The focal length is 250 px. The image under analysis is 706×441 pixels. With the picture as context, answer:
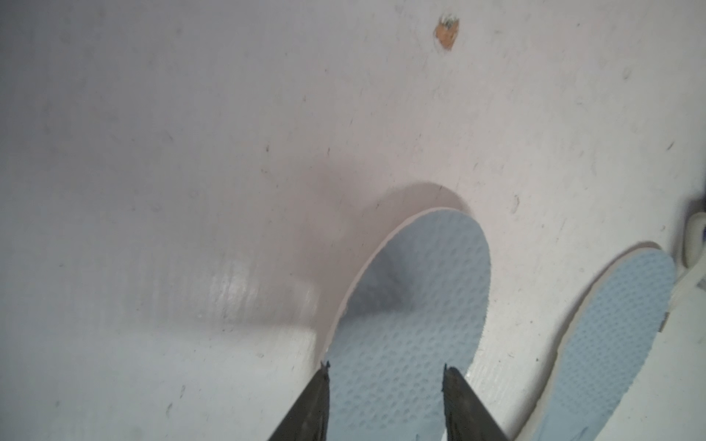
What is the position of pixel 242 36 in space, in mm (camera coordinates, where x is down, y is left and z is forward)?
(-63, 44, 85)

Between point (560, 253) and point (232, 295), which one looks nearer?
point (232, 295)

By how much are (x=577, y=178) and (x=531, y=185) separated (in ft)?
0.095

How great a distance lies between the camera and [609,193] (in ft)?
0.456

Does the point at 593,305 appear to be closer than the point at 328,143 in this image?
No

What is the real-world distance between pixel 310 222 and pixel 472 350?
107mm

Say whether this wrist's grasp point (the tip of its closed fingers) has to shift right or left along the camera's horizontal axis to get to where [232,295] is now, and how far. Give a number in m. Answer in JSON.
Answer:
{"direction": "left", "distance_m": 0.058}

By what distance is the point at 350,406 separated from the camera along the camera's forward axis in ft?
0.411

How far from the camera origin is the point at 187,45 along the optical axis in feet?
0.266

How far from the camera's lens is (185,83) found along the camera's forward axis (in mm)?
83

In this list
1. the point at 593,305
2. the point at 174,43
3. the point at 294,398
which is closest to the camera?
the point at 174,43

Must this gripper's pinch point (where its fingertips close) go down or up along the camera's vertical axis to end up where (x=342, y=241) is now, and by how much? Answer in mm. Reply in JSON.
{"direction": "up", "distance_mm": 46}

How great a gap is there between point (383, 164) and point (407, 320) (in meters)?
0.070

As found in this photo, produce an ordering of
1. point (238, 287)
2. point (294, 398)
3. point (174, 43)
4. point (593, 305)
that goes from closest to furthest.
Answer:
point (174, 43), point (238, 287), point (294, 398), point (593, 305)

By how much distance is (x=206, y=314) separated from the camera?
103 mm

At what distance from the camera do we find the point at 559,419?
0.564 feet

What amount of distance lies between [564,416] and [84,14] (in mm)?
303

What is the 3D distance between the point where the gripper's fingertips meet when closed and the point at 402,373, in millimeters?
41

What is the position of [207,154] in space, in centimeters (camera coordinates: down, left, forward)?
(-2.6, 5.9, 9.0)

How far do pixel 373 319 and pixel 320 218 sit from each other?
50mm

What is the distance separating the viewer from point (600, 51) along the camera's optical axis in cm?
11.7

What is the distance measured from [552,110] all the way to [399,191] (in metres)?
0.084

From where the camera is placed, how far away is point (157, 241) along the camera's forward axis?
3.62 inches

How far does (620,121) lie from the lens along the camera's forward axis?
0.129 meters

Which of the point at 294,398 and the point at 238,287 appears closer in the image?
the point at 238,287

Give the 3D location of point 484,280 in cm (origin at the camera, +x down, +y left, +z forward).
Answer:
(2.3, -5.7, 12.3)

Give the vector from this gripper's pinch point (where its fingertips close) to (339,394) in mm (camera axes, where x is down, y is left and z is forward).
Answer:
(24, 15, 26)
